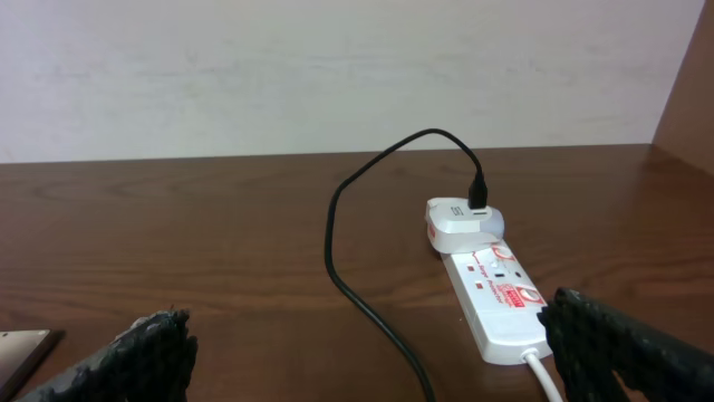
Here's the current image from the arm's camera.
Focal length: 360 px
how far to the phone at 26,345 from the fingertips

323mm.

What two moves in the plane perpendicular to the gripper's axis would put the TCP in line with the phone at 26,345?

Left by 254mm and down by 148mm.

